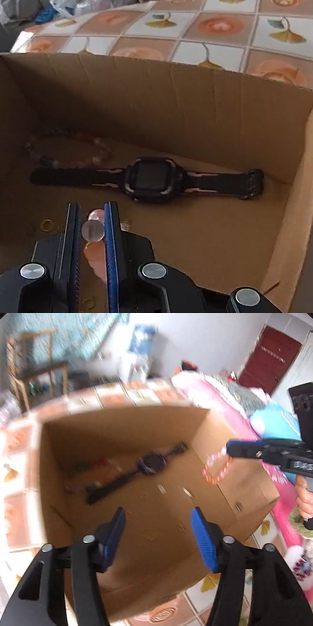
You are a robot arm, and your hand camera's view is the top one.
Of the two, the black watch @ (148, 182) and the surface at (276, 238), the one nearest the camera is the surface at (276, 238).
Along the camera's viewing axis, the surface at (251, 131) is 222 mm out.
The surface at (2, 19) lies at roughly 1434 mm from the camera.
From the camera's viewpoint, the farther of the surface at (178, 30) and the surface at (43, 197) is the surface at (178, 30).
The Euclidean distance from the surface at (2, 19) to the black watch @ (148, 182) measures 1670 mm.
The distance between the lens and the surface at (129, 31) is 424 mm.
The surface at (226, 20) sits 392 mm from the camera.
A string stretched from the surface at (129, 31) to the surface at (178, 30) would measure 77 mm.
